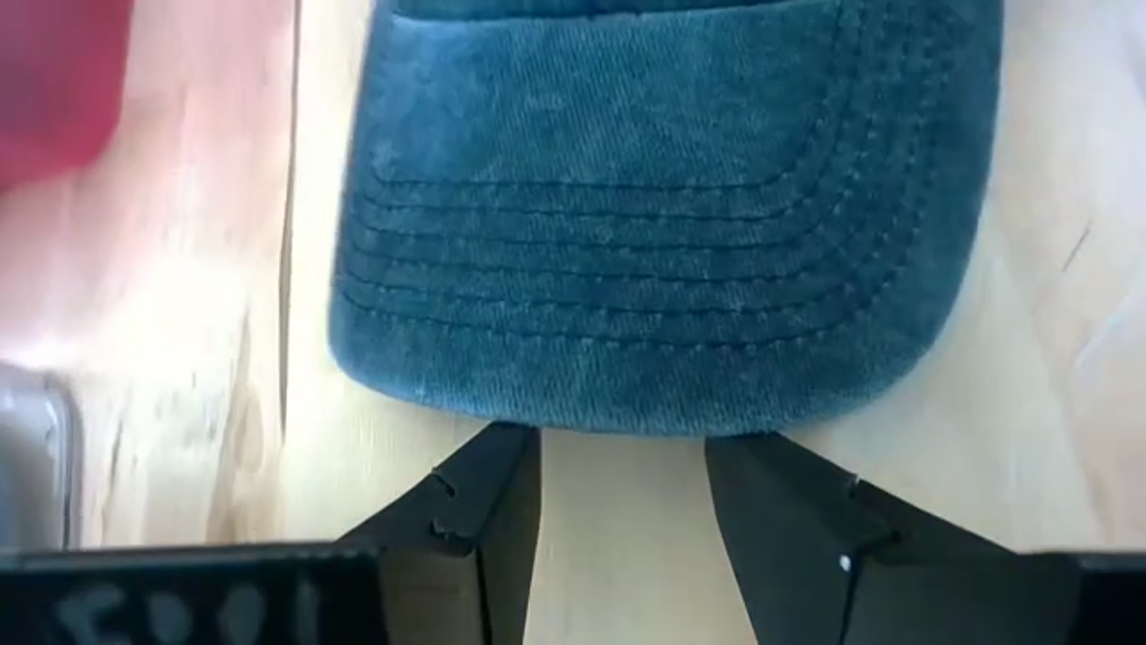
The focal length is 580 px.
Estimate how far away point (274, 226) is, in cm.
16.6
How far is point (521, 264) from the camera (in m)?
0.112
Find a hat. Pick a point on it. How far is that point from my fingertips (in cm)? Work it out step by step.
Where the fingertips would meet: pixel (631, 429), depth ≈ 11.0 cm
Hat: pixel (663, 199), depth ≈ 11.0 cm
Ahead = object depth - fingertip depth = 11.0 - 11.0 = 0.0 cm
Right of the fingertips ≈ 0.6 cm
Down from the fingertips ≈ -4.3 cm
Distance = √(ahead² + right² + down²) = √(0.0² + 0.6² + (-4.3)²) = 4.3 cm
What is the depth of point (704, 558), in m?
0.119
